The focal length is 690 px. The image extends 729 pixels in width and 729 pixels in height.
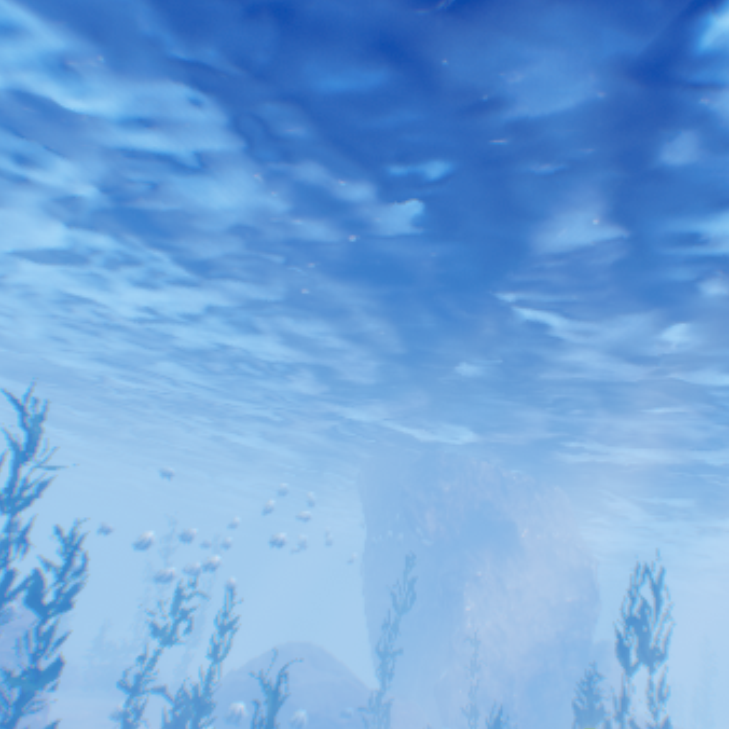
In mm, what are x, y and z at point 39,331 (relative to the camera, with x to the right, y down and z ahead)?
(-10758, -1028, 25409)

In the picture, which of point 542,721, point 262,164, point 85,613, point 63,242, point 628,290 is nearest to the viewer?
point 262,164

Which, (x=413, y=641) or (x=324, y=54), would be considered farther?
(x=413, y=641)

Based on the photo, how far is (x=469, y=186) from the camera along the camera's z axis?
11934 mm

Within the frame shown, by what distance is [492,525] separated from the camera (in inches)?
1172

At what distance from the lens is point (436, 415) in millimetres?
25370

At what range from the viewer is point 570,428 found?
2355 cm

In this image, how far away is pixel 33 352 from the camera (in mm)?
28289

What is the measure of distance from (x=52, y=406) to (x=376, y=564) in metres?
18.3

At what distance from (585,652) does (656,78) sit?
1084 inches

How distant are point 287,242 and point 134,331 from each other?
9802 millimetres

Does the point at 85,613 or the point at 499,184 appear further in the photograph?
the point at 85,613

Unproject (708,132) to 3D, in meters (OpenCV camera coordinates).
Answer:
(4.90, -3.28, 9.37)

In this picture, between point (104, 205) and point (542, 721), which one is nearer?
point (104, 205)

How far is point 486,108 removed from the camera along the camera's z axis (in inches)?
398

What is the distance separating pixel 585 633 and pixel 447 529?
8.08 meters

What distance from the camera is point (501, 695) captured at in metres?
26.0

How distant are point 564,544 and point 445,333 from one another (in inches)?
683

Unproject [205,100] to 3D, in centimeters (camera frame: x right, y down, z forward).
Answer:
(-237, -410, 1155)

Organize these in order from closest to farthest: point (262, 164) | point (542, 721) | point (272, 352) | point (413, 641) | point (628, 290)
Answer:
point (262, 164), point (628, 290), point (272, 352), point (542, 721), point (413, 641)

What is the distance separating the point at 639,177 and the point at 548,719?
25.6 meters

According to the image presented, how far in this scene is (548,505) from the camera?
31.7 m
